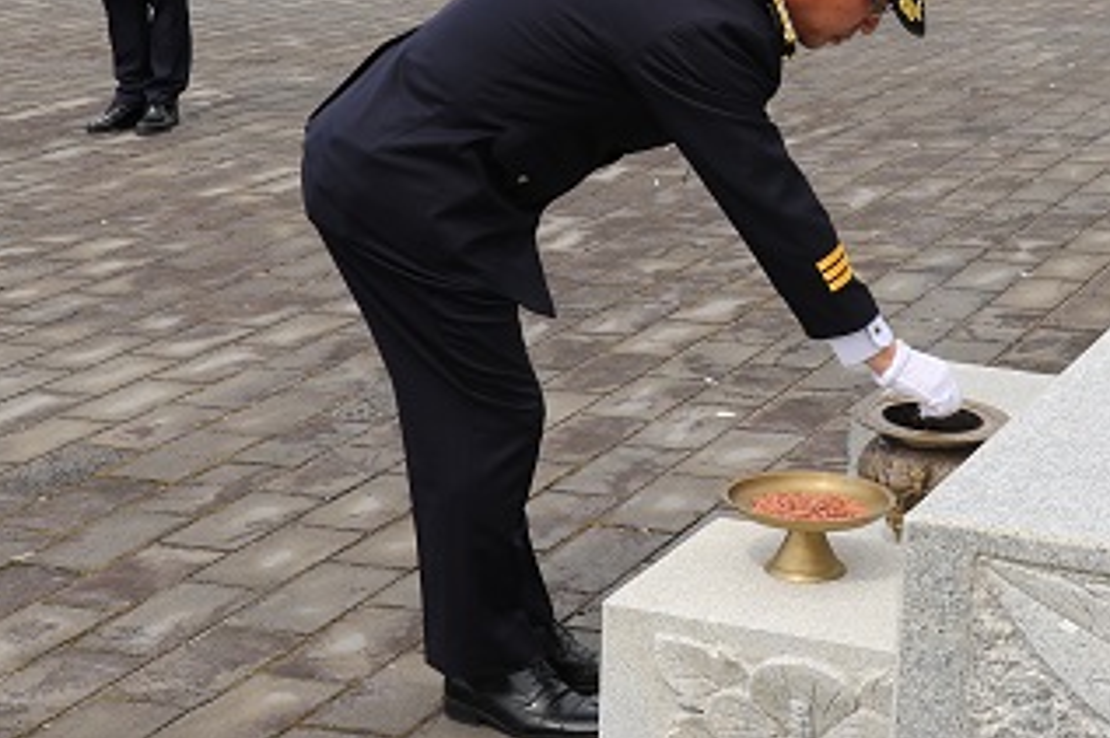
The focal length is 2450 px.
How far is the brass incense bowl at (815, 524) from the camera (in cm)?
371.1
